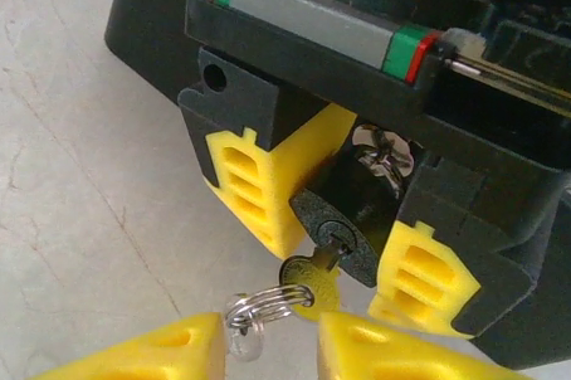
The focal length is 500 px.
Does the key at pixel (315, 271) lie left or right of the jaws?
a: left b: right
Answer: b: right
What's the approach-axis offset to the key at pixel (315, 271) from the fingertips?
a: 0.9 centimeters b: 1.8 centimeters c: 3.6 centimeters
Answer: c: 3.6 centimeters
